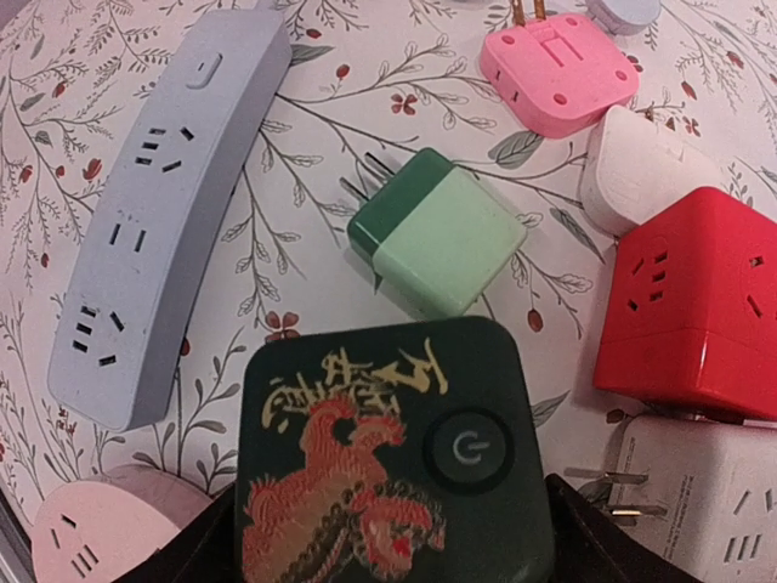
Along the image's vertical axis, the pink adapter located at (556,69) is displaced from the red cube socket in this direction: up.
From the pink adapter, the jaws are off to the left as seen in the photo.
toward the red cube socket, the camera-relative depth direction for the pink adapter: closer
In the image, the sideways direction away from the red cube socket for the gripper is left.
